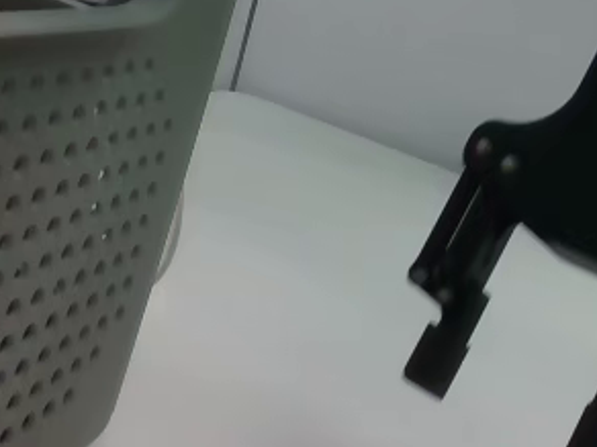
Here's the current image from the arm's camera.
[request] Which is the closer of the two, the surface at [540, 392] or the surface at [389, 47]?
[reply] surface at [540, 392]
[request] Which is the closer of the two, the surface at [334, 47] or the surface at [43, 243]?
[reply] surface at [43, 243]
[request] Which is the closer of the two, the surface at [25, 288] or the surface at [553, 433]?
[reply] surface at [25, 288]
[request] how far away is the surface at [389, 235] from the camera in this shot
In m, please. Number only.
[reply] 0.71
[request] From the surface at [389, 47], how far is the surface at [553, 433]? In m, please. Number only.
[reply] 0.44
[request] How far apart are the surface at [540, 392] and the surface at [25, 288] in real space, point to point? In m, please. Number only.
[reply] 0.30
